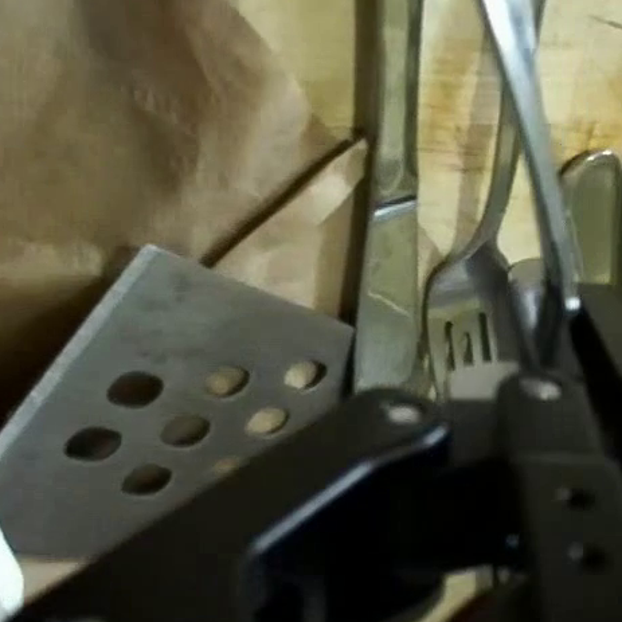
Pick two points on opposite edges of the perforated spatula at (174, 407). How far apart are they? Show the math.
True size ≈ 8.9 cm
Endpoints: (57, 560), (264, 291)
Size in pixels = √((264 - 57)² + (560 - 291)²) = 339 px
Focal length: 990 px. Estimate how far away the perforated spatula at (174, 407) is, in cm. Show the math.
Distance from the camera = focal length · true size / size in pixels = 990 · 8.9 / 339 = 26.0 cm
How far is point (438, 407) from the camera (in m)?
0.123
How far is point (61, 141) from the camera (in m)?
0.204
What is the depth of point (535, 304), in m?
0.157
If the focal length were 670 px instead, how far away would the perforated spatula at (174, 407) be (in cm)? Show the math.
Distance from the camera = focal length · true size / size in pixels = 670 · 8.9 / 339 = 17.6 cm
